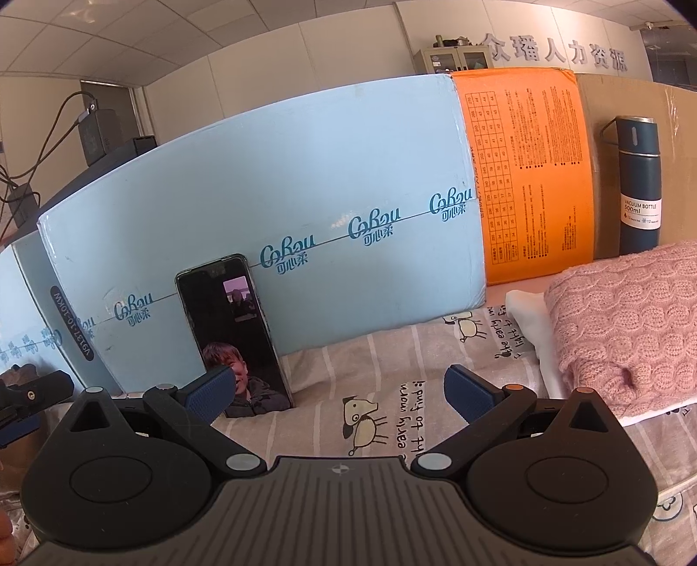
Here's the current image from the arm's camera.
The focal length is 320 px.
* **proximity winner the orange-sided box at <529, 174> vs the phone at <233, 331>:** The phone.
* **measured depth of the spot at <130, 67>:** 245.9 cm.
* **the white garment at <525, 309> distance to camera:** 29.1 cm.
* **extra camera distance the light blue carton at <283, 209> compared to the spot at <314, 455>:** 5.0 cm.
* **depth of the spot at <111, 217>:** 25.8 cm.
